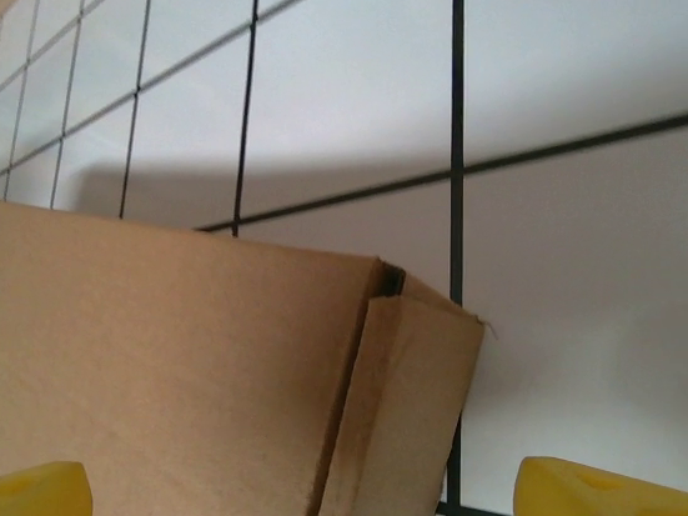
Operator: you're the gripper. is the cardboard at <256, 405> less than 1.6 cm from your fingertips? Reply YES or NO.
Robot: NO
